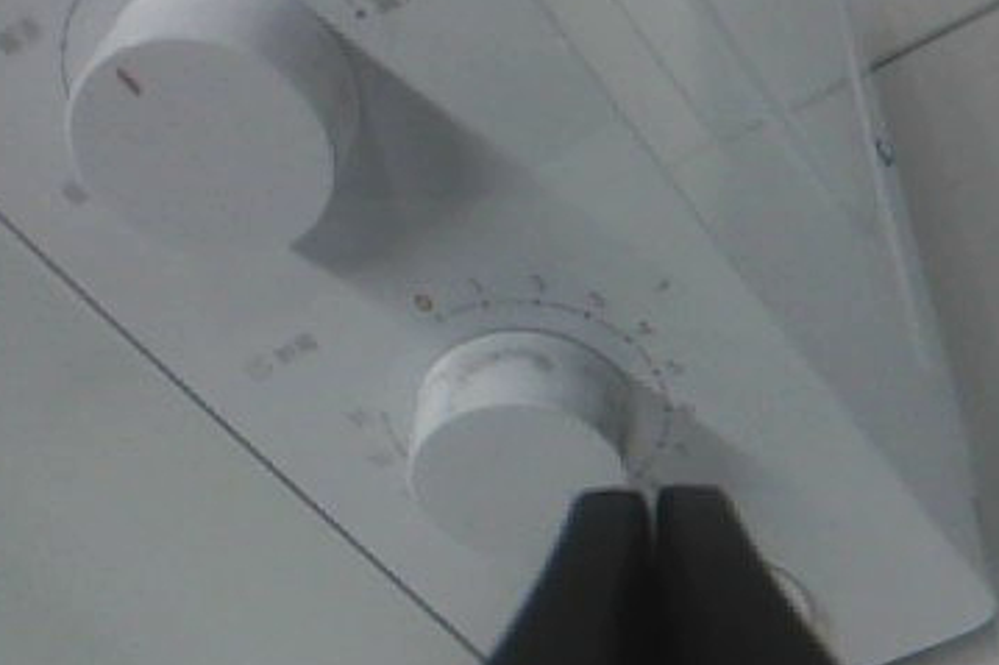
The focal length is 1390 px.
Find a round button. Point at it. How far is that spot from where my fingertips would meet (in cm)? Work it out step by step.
Where the fingertips would meet: at (632, 590), depth ≈ 12.0 cm
Round button: at (212, 112), depth ≈ 18.8 cm
Ahead = object depth − fingertip depth = 18.8 − 12.0 = 6.8 cm
Right of the fingertips ≈ -5.6 cm
Down from the fingertips ≈ -4.7 cm
Straight-line distance = √(ahead² + right² + down²) = √(6.8² + (-5.6)² + (-4.7)²) = 10.0 cm
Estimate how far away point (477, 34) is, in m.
0.196
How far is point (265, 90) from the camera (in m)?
0.187
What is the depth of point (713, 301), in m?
0.224
